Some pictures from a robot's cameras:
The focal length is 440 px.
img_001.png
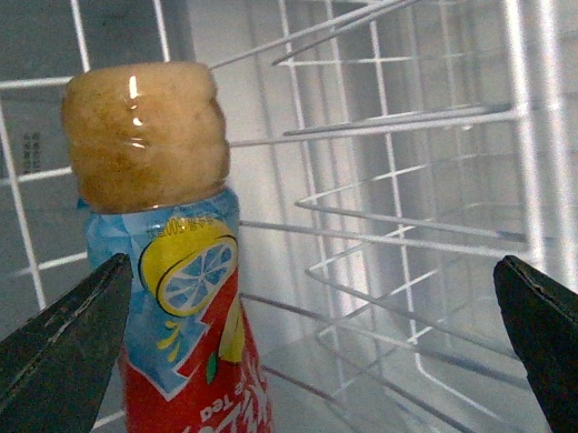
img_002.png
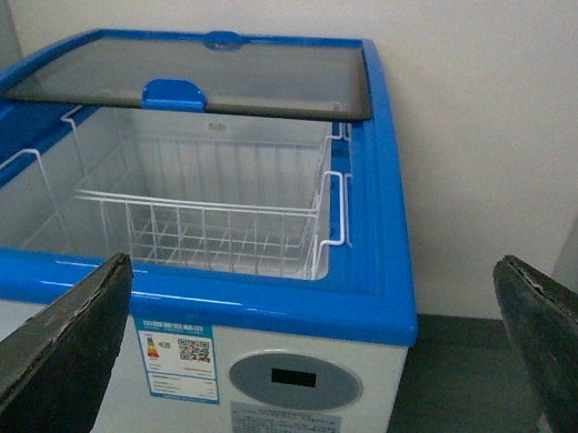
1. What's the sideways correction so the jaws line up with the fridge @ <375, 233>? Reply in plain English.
It comes to 7.9 centimeters to the right.
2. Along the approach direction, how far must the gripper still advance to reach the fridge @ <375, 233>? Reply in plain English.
Still 22.9 centimeters.
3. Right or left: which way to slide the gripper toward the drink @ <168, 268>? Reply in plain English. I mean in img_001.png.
Going by the photo, left.
